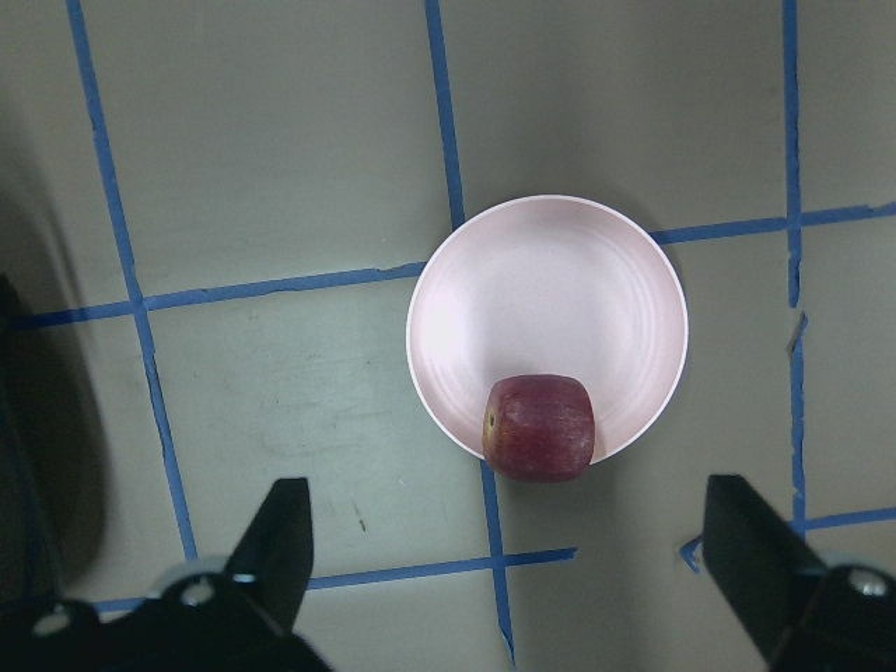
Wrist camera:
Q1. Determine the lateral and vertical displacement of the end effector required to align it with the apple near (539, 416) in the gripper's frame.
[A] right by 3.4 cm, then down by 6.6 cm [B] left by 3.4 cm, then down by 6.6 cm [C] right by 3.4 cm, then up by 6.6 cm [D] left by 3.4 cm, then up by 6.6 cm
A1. A

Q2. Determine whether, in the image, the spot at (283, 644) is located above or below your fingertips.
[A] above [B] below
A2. B

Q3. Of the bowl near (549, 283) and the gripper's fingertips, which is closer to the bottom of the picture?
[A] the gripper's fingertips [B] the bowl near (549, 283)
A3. A

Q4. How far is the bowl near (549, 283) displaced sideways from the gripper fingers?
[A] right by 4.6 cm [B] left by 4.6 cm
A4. A

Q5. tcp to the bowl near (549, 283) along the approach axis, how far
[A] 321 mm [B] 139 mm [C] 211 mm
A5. A

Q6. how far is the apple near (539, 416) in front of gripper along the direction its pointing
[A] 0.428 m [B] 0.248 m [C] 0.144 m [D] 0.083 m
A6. B

